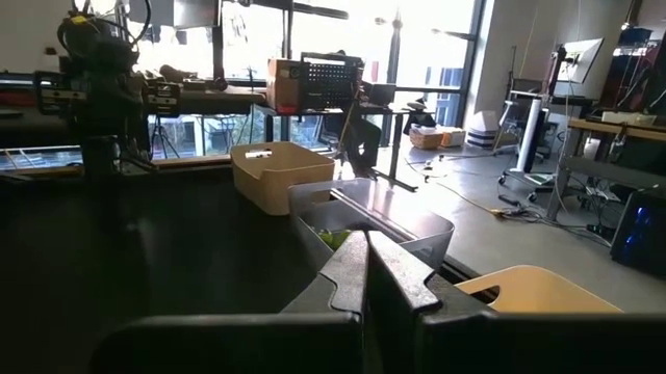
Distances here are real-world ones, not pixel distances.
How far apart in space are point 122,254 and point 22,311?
112 millimetres

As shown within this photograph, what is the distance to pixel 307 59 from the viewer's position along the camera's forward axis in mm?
2423

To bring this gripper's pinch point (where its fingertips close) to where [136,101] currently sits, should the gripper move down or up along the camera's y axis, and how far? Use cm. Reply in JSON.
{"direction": "up", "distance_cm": 13.8}

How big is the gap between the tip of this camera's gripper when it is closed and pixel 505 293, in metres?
0.25

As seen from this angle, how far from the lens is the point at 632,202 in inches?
85.07

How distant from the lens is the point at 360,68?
8.719 ft

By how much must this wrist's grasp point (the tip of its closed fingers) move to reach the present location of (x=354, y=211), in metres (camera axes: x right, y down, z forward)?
(0.014, 0.017, 0.420)

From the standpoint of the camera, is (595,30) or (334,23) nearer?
(334,23)

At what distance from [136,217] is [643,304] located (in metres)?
2.41

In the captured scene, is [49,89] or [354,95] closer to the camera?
[49,89]

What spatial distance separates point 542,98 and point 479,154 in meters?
1.45

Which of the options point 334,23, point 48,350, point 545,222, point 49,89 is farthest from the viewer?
point 334,23

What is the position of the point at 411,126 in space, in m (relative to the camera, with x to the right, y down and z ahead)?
(0.967, -0.828, 4.491)

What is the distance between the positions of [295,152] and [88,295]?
17.36 inches

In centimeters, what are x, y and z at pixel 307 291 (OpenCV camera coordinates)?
(-0.6, 2.0, 6.7)

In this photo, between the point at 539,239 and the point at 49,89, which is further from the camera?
the point at 539,239

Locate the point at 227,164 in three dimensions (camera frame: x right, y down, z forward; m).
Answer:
(-0.260, -0.056, 0.788)

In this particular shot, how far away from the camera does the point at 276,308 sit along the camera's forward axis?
0.35m

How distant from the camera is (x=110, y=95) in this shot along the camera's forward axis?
1.498ft

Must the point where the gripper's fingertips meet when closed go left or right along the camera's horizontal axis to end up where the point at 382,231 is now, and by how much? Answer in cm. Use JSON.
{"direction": "right", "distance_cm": 5.4}

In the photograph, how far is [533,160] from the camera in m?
3.74

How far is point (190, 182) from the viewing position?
0.69 meters

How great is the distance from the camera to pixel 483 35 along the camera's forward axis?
4536 mm

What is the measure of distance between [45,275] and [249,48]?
2723 mm

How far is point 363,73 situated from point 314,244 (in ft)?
8.33

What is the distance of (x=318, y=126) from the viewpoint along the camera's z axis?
3.21 m

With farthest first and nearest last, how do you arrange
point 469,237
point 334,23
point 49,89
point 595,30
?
point 595,30, point 334,23, point 469,237, point 49,89
